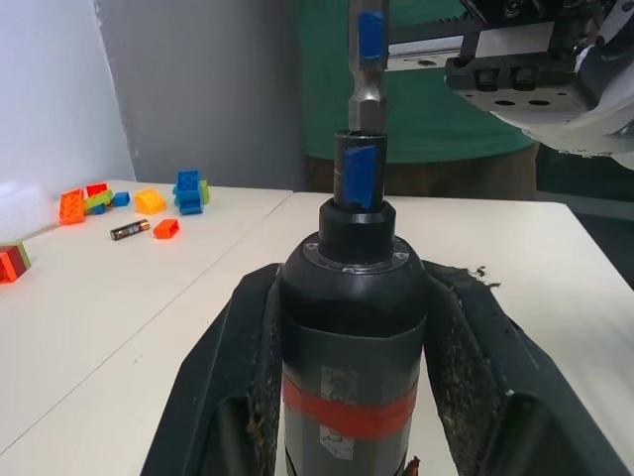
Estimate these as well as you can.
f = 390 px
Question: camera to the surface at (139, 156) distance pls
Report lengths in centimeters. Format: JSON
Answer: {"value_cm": 86.2}

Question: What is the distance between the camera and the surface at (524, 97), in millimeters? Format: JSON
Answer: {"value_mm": 141}

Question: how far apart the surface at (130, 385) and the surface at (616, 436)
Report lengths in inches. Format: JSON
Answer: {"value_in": 11.6}

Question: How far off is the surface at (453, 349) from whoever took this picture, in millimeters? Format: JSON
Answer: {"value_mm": 73}

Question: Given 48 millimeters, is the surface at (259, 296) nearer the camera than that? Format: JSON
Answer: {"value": false}

